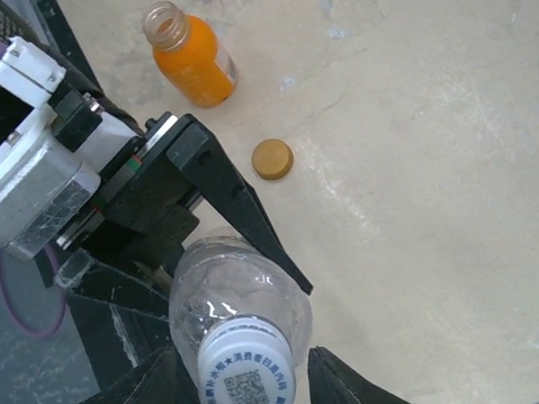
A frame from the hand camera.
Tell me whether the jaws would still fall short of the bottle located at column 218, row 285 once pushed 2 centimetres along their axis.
Yep.
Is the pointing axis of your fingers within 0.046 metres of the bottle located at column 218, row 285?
Yep.
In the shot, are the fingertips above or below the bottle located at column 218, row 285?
Below.
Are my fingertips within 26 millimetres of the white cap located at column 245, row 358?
Yep.
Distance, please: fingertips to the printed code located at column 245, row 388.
1.0 centimetres.
